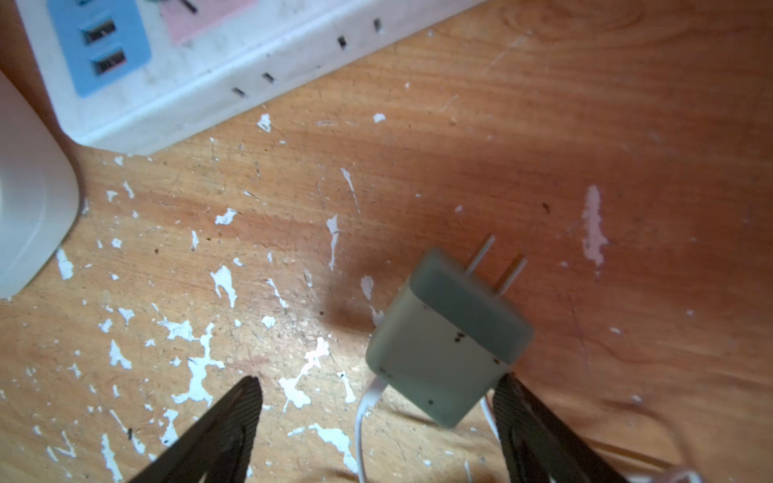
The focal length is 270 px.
Suppose the white power strip at (280, 44) and the blue USB block at (100, 31) trade spots. Would the white power strip at (280, 44) then be the one farther left in the image? Answer: Yes.
A box must be placed so both the white power strip at (280, 44) and the blue USB block at (100, 31) are to its left in the image. Which one should it sit just beside, the white power strip at (280, 44) or the blue USB block at (100, 31)? Answer: The white power strip.
